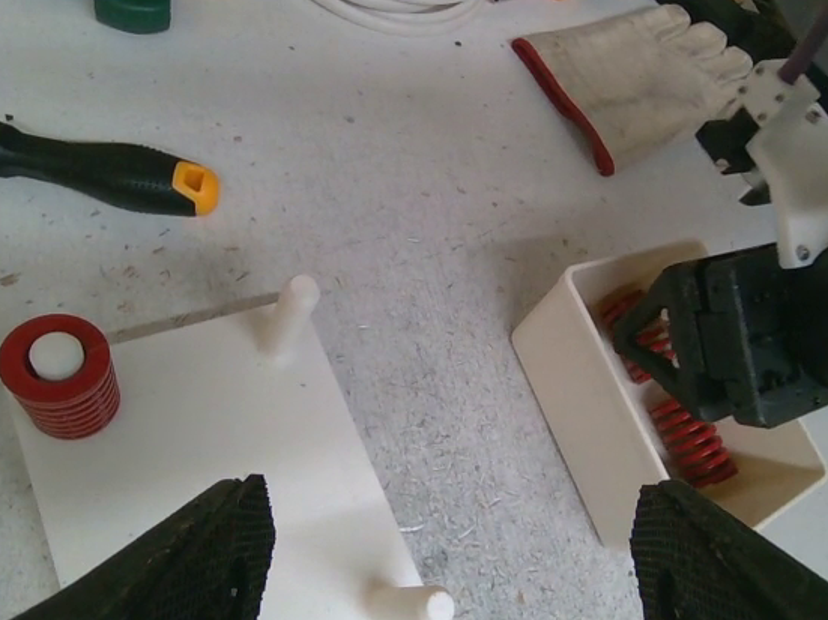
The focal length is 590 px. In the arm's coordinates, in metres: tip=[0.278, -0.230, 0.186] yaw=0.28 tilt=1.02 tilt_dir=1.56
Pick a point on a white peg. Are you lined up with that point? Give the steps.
White peg: at (418, 608)
Going straight down, the gripper lands at: (283, 584)
Error right in the picture: about 0.036 m
Error up in the picture: about -0.010 m
Picture right, in the arm's axes = (cos(yaw), sin(yaw)) = (cos(0.28), sin(0.28)) = (0.961, 0.276)
Picture up, in the arm's axes = (-sin(yaw), cos(yaw)) = (-0.276, 0.961)
Move = error right * picture right + error up * picture up = 0.036 * (0.961, 0.276) + (-0.010) * (-0.276, 0.961) = (0.037, 0.000) m
Target = tip + move = (0.278, -0.230) + (0.037, 0.000) = (0.315, -0.230) m
Distance to move = sqrt(0.037^2 + 0.000^2) = 0.037 m
Lined up (within 0.02 m)? 0.037 >= 0.02, so no
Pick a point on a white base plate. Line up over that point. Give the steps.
White base plate: at (211, 413)
Going straight down, the gripper lands at: (283, 584)
Error right in the picture: about -0.038 m
Error up in the picture: about 0.063 m
Picture right, in the arm's axes = (cos(yaw), sin(yaw)) = (cos(0.28), sin(0.28)) = (0.961, 0.276)
Picture up, in the arm's axes = (-sin(yaw), cos(yaw)) = (-0.276, 0.961)
Move = error right * picture right + error up * picture up = -0.038 * (0.961, 0.276) + 0.063 * (-0.276, 0.961) = (-0.054, 0.050) m
Target = tip + move = (0.278, -0.230) + (-0.054, 0.050) = (0.224, -0.180) m
Distance to move = sqrt((-0.054)^2 + 0.050^2) = 0.074 m
Lined up before the move (within 0.02 m)? 0.074 >= 0.02, so no
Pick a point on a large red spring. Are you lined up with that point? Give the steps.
Large red spring: at (692, 440)
Going straight down, the gripper lands at: (283, 584)
Error right in the picture: about 0.215 m
Error up in the picture: about 0.079 m
Picture right, in the arm's axes = (cos(yaw), sin(yaw)) = (cos(0.28), sin(0.28)) = (0.961, 0.276)
Picture up, in the arm's axes = (-sin(yaw), cos(yaw)) = (-0.276, 0.961)
Move = error right * picture right + error up * picture up = 0.215 * (0.961, 0.276) + 0.079 * (-0.276, 0.961) = (0.185, 0.135) m
Target = tip + move = (0.278, -0.230) + (0.185, 0.135) = (0.463, -0.095) m
Distance to move = sqrt(0.185^2 + 0.135^2) = 0.229 m
Lined up (within 0.02 m)? 0.229 >= 0.02, so no
